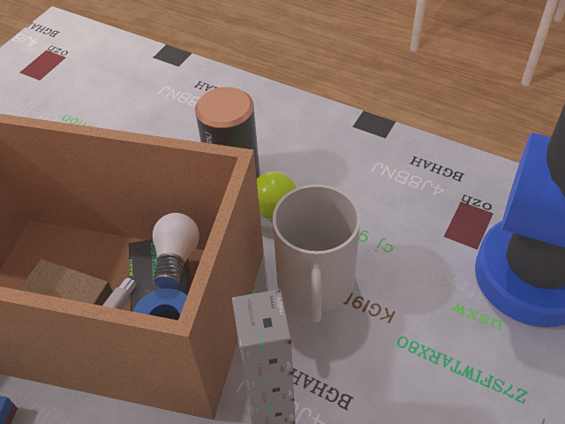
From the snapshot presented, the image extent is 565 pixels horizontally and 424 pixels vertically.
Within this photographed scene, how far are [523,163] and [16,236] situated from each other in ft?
1.844

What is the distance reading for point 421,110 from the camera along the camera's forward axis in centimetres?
202.3

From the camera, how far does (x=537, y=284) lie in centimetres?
66.5

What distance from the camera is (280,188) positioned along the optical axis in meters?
0.739

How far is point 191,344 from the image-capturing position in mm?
508

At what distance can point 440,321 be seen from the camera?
2.258 feet

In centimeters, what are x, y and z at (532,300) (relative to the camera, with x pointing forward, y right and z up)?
(66.0, 25.3, -9.0)

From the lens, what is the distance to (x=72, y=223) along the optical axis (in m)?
0.772

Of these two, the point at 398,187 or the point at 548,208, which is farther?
the point at 398,187

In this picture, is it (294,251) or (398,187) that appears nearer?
(294,251)

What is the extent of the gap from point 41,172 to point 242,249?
9.63 inches

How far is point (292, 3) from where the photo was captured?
2397 millimetres

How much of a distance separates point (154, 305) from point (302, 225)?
0.607 ft

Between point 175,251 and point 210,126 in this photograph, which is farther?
point 210,126

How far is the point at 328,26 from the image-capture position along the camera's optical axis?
2.303 metres

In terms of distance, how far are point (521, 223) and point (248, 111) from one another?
0.310 m

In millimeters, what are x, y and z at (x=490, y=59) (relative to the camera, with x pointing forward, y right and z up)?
(2164, 688, 504)
